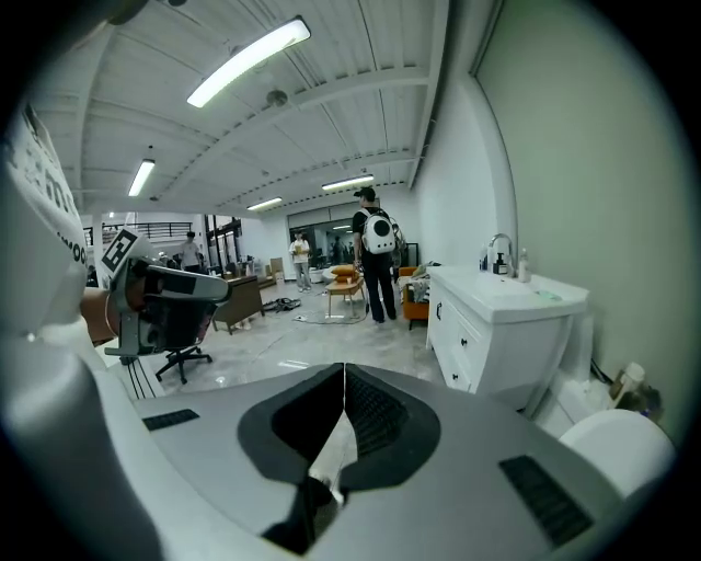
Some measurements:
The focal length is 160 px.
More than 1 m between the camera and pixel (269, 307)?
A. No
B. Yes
B
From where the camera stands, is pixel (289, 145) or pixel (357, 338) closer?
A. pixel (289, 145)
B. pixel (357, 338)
B
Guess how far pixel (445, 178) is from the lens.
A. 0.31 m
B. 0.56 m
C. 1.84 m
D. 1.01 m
C
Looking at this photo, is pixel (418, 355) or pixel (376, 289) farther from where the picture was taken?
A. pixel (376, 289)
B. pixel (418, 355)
A
